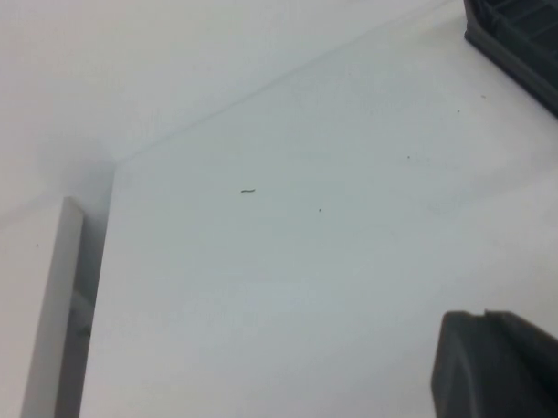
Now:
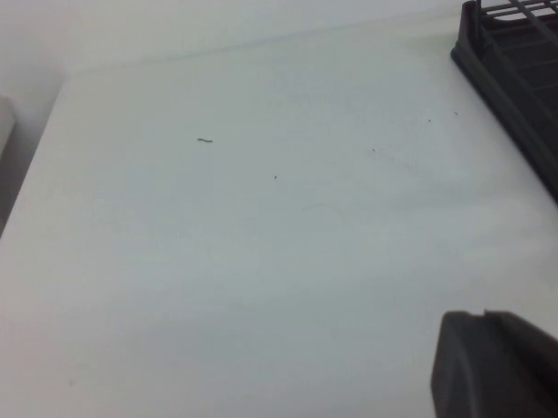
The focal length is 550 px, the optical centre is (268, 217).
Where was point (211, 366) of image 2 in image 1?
[299, 409]
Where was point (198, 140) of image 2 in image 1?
[241, 192]
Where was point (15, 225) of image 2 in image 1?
[101, 314]
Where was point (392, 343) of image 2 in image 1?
hidden
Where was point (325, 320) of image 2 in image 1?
[398, 340]
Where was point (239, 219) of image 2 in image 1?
[295, 258]
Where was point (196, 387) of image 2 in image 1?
out of view
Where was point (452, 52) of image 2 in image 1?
[466, 35]
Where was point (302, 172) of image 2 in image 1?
[345, 197]
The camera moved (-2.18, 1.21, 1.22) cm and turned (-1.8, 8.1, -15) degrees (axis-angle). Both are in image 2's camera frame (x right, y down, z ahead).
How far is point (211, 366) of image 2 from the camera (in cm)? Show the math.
Same point in image 1: (299, 409)
Lens distortion: small
Without the rotation = (299, 409) rotated by (1.8, -8.1, 15) degrees = (174, 383)
Disparity in x = 174 - 211 = -37 px
Pixels from centre = 174 - 268 = -94 px
Depth = (focal length * move right - pixels from centre * move ahead) / disparity = (550 * (-2.18) - (-94) * 1.22) / (-37) = (-1199 - (-114.68)) / (-37) = -1084.32 / (-37) = 29.3 cm
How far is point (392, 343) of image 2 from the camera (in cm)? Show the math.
Same point in image 1: hidden, so can't triangulate
Estimated depth ≈ 28.3 cm
